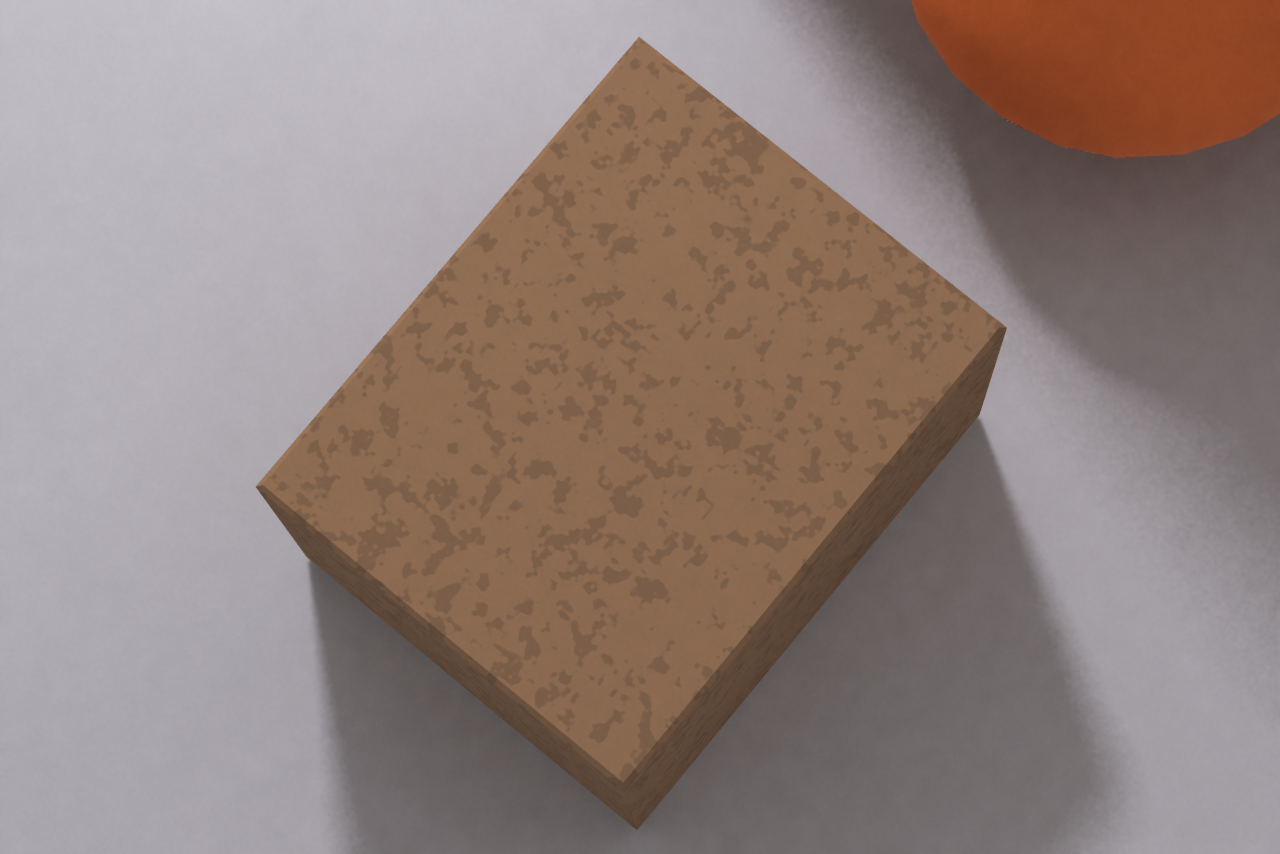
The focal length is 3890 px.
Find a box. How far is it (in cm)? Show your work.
Location: (637, 431)
Edges: (439, 666), (833, 190)
Size in pixels = sqrt((833 - 439)^2 + (666 - 190)^2) = 618 px
Actual size: about 9.6 cm
Depth = focal length * actual size / size in pixels = 3890 * 9.6 / 618 = 60.4 cm
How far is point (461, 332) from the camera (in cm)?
55.6
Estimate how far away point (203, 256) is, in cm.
62.9
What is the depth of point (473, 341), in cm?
55.6
